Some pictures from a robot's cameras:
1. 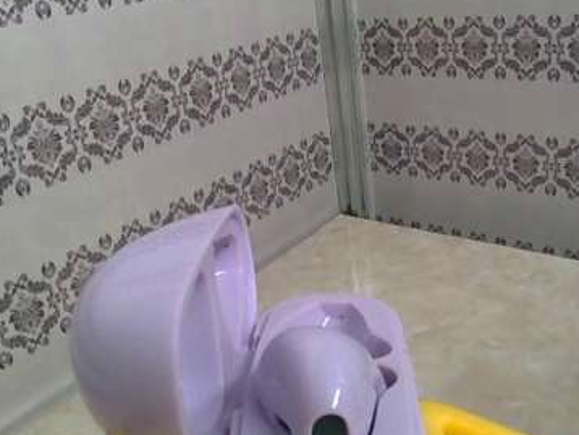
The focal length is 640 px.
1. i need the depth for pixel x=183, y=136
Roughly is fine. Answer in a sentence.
Relative to the camera, pixel x=183, y=136 sits at a depth of 66 centimeters.
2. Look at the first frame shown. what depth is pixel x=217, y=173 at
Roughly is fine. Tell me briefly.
The range from the camera to pixel x=217, y=173 is 70 centimeters.
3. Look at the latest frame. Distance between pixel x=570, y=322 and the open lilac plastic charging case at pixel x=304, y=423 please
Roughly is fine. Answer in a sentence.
In the real scene, pixel x=570, y=322 and the open lilac plastic charging case at pixel x=304, y=423 are separated by 55 centimeters, point to point.
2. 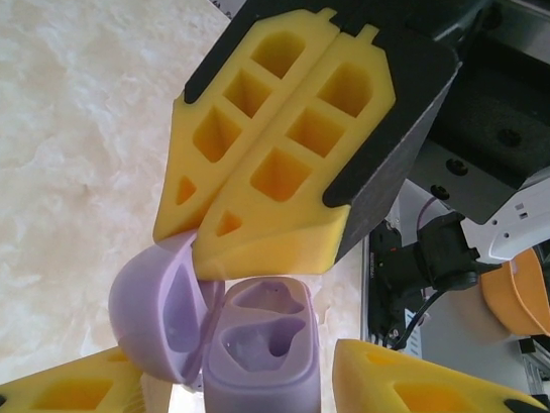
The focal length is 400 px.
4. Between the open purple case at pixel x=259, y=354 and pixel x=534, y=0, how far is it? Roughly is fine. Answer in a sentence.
The segment joining pixel x=534, y=0 and the open purple case at pixel x=259, y=354 has a length of 10 centimeters.
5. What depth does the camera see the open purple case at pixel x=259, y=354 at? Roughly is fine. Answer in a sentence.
The open purple case at pixel x=259, y=354 appears at a camera distance of 7 centimeters.
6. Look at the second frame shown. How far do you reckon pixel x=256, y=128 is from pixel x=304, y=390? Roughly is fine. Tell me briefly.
The straight-line distance between pixel x=256, y=128 and pixel x=304, y=390 is 5 centimeters.
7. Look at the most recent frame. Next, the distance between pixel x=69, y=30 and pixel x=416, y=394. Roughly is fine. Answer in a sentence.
Pixel x=416, y=394 lies at a distance from pixel x=69, y=30 of about 43 centimeters.
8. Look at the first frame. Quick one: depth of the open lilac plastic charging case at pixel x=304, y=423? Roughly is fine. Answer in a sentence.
The open lilac plastic charging case at pixel x=304, y=423 has a depth from the camera of 6 centimeters.
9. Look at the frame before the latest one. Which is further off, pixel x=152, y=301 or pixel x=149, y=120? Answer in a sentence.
Comparing how far pixel x=152, y=301 and pixel x=149, y=120 are from the camera, the farther is pixel x=149, y=120.
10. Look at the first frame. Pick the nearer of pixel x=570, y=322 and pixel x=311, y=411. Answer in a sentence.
Looking at pixel x=570, y=322 and pixel x=311, y=411, what sits nearer the lens is pixel x=311, y=411.
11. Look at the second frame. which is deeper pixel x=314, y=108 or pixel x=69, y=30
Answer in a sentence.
Measured from the camera, the farther of pixel x=314, y=108 and pixel x=69, y=30 is pixel x=69, y=30.
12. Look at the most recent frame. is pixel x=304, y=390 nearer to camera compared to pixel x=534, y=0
yes
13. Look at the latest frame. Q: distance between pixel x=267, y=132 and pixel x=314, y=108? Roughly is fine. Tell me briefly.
As the crow flies, pixel x=267, y=132 to pixel x=314, y=108 is 1 centimeter.
